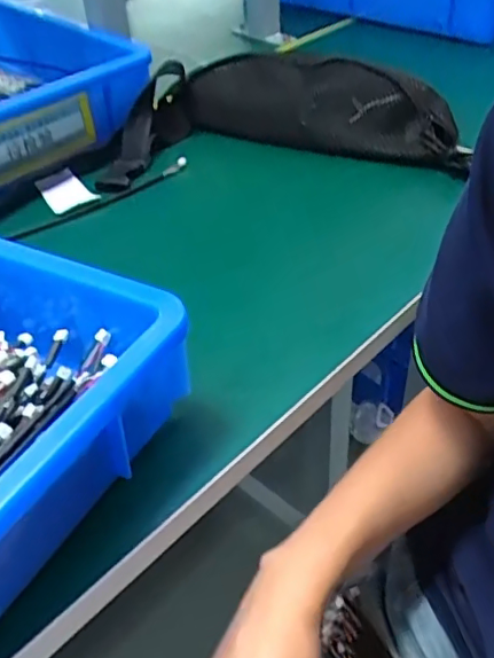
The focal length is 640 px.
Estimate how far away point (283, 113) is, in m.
0.569
